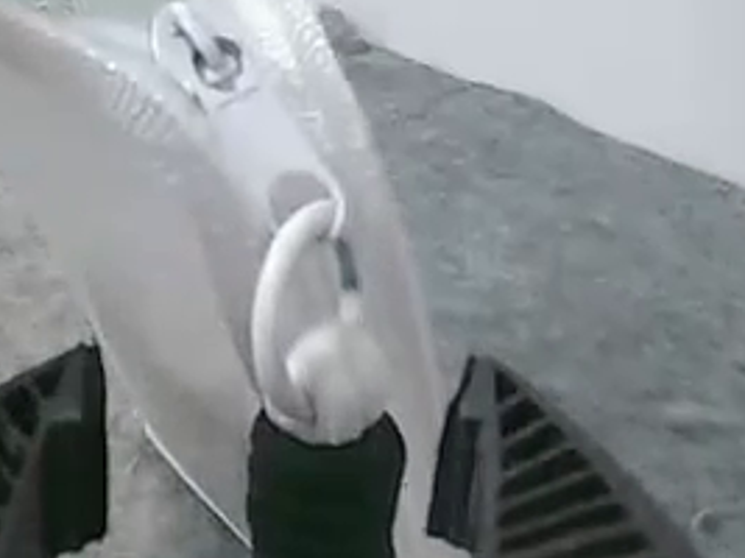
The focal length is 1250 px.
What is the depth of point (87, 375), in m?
0.13
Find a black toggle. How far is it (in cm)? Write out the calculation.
Position in the image: (330, 534)
Endpoints: (251, 544), (393, 547)
Apparent size = sqrt((393 - 251)^2 + (547 - 544)^2) = 142 px
Actual size: about 1.7 cm
Depth = focal length * actual size / apparent size = 1250 * 1.7 / 142 = 15.0 cm
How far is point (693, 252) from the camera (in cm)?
38.4
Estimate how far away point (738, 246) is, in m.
0.39
